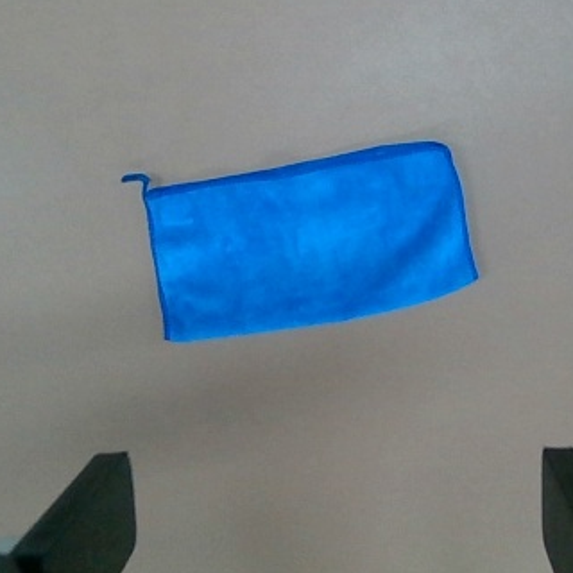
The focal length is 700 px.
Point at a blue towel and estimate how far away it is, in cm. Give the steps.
Location: (350, 235)
Edge pixels: (155, 258), (464, 221)
Apparent size = sqrt((464 - 155)^2 + (258 - 221)^2) = 311 px
Actual size: about 28.5 cm
Depth = focal length * actual size / apparent size = 700 * 28.5 / 311 = 64.1 cm
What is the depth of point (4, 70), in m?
0.617
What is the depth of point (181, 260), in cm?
63.4
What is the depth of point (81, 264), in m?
0.635
